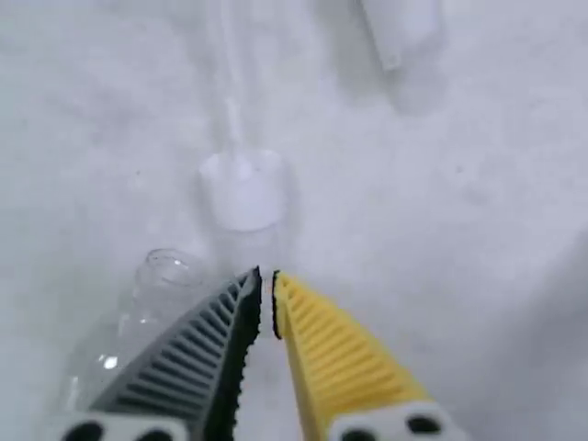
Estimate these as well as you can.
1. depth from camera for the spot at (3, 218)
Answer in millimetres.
134 millimetres
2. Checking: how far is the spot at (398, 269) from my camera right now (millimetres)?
160 millimetres
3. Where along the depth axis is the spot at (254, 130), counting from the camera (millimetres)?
135 millimetres
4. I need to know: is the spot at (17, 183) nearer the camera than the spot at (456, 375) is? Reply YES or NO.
YES
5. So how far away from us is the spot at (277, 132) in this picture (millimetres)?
136 millimetres
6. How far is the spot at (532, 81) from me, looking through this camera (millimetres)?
140 millimetres
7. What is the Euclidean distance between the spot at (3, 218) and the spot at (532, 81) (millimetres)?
181 millimetres
